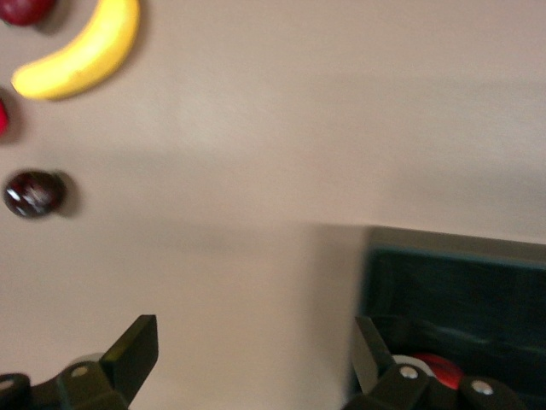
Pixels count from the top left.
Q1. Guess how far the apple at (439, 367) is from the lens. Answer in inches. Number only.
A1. 13.3

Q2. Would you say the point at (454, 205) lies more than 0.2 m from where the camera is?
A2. yes

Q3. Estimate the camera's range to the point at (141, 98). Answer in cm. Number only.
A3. 38.0

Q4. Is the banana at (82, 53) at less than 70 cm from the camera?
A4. yes

